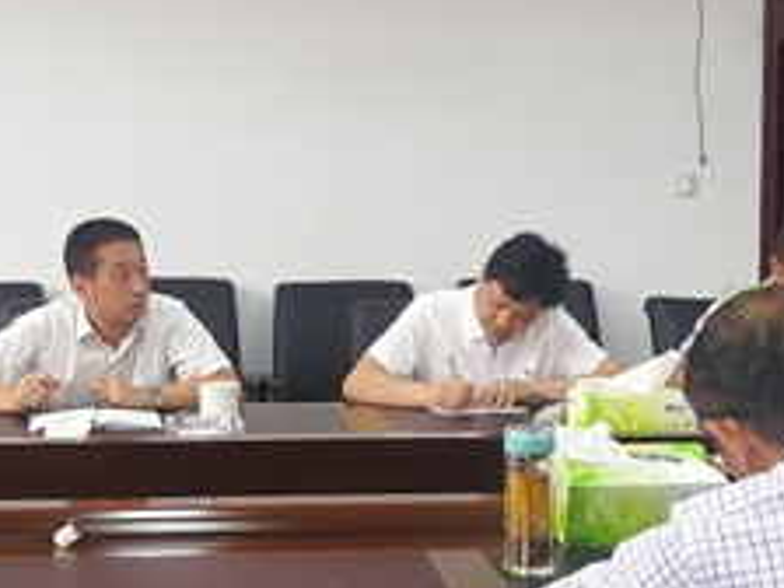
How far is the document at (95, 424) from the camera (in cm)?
270.7
